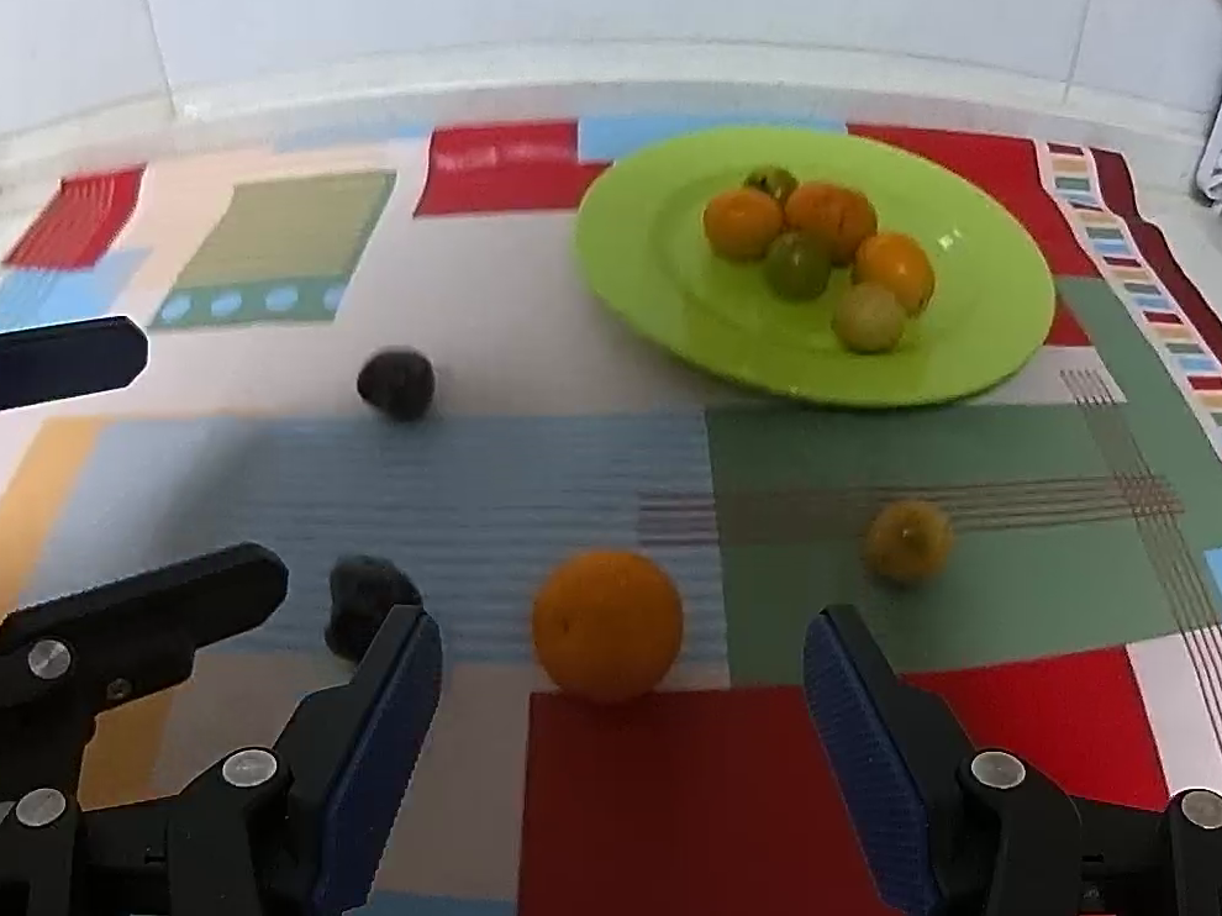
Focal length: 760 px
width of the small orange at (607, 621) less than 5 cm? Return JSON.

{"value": true}

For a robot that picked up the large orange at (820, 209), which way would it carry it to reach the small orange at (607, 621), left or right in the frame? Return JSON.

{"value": "left"}

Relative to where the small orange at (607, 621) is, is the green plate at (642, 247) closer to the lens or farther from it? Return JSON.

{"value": "farther"}

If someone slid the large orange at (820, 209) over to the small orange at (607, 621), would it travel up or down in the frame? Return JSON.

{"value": "down"}

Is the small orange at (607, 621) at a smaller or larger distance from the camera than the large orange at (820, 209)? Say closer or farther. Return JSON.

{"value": "closer"}

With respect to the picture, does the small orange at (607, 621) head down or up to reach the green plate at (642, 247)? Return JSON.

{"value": "up"}

